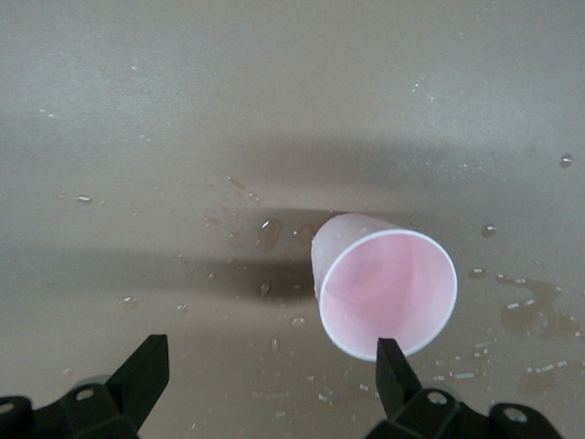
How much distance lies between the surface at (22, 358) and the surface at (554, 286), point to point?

The segment joining the surface at (22, 358) and the surface at (554, 286) has a length of 43.1cm.

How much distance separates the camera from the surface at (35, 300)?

Measured from the camera, the surface at (35, 300) is 24.9cm away.

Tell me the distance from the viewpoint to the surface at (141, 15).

The estimated depth of the surface at (141, 15) from the camera is 21.2cm.

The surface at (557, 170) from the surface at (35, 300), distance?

The distance of the surface at (557, 170) from the surface at (35, 300) is about 40.3cm.

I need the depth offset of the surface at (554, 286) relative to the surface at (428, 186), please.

Taking the surface at (428, 186) as the reference, the surface at (554, 286) is farther away by 4.0cm.

